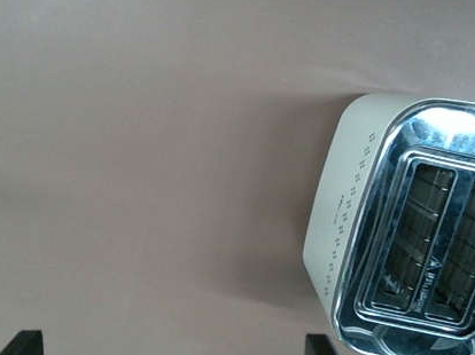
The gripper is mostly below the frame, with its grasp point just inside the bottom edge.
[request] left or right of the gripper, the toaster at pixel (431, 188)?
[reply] right
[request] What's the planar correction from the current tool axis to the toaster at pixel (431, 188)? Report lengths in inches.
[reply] 8.5 to the right, 1.0 up
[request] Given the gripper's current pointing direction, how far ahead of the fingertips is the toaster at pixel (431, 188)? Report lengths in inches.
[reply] 9.4
